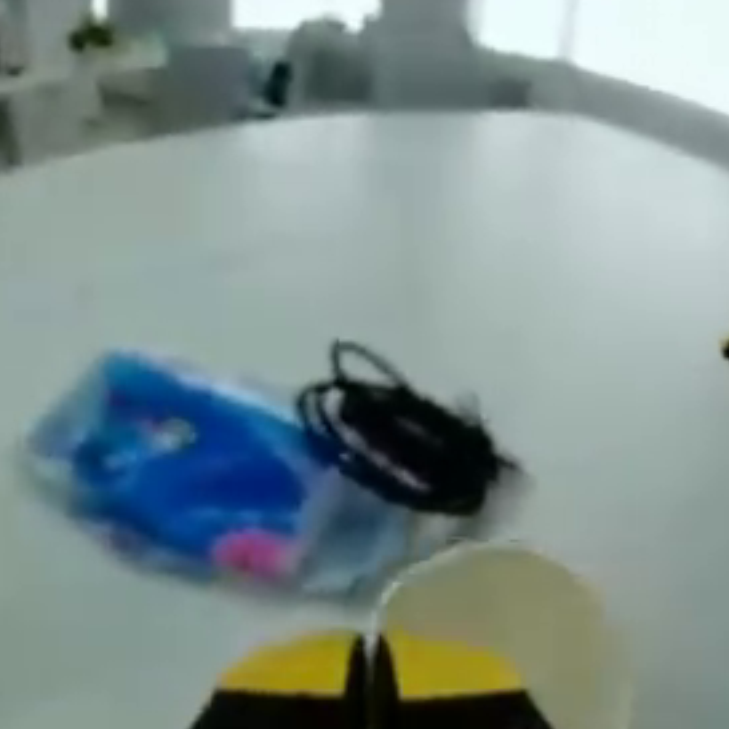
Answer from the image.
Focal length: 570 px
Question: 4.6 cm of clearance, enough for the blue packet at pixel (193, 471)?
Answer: No

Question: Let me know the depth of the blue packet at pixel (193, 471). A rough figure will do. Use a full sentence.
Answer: In camera coordinates, the blue packet at pixel (193, 471) has a depth of 26 cm.

